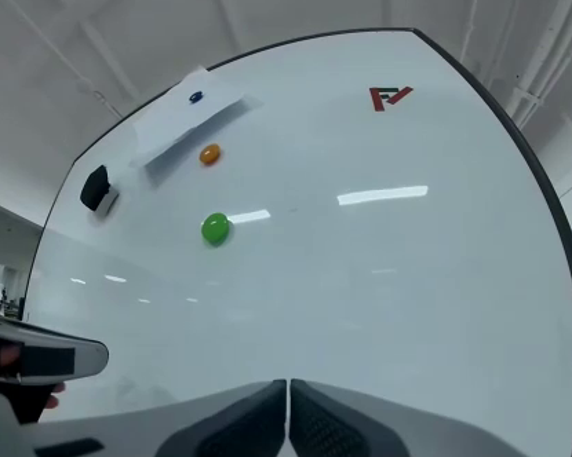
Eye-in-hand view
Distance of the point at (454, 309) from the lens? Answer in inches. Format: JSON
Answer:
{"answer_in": 4.6}
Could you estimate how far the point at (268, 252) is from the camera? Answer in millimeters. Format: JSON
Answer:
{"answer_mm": 179}
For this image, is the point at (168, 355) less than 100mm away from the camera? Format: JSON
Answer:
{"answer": false}
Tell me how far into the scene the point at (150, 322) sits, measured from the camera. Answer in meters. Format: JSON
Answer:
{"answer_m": 0.181}
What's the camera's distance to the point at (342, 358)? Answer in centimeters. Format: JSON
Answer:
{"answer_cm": 12.2}
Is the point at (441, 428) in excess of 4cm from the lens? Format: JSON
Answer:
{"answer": true}
